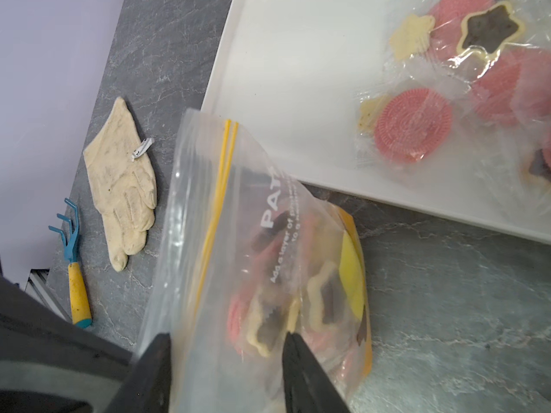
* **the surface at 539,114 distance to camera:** 7.5 in
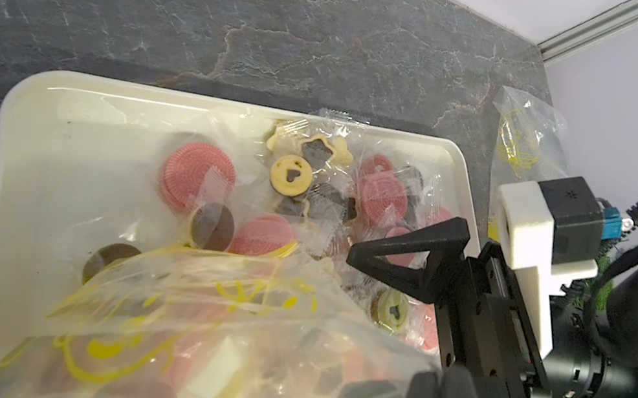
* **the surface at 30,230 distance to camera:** 10.8 in
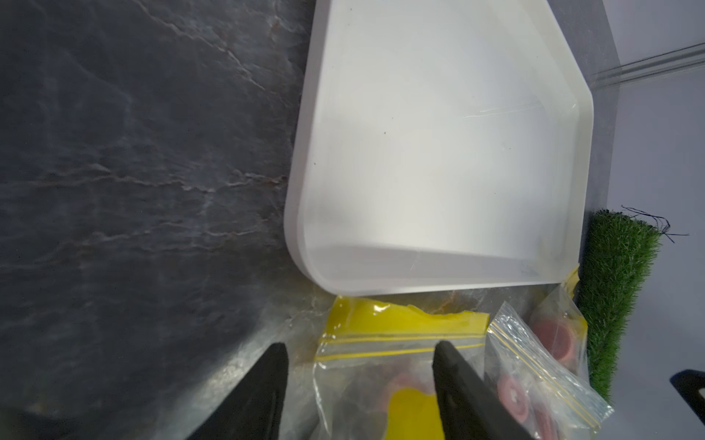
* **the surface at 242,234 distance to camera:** 3.9 in
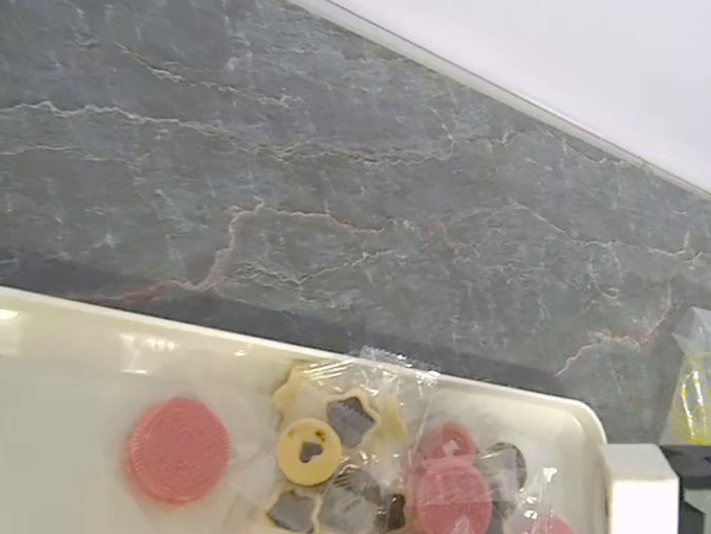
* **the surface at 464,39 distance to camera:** 19.7 in
